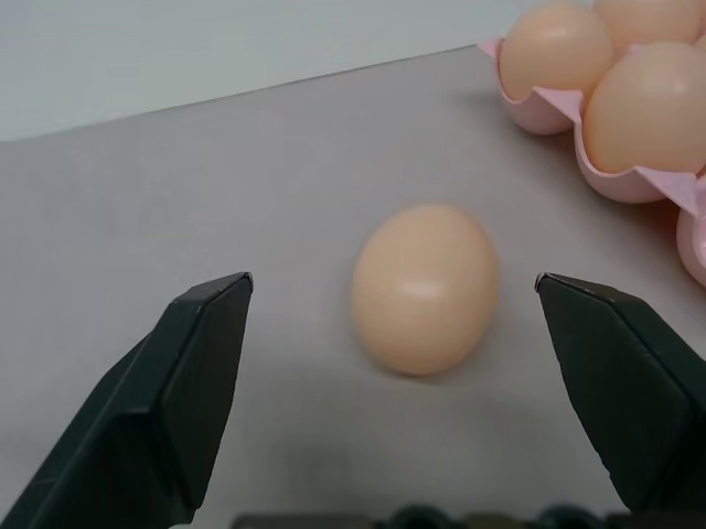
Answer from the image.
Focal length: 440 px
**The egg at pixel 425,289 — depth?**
10.8 cm.

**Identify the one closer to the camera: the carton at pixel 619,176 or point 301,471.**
Point 301,471.

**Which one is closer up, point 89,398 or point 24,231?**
Point 89,398.

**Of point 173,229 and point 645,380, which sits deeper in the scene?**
Point 173,229.

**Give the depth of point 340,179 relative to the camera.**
16.8 cm.

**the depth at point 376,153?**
17.7 cm.

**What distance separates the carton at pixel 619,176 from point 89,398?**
15.3 cm.

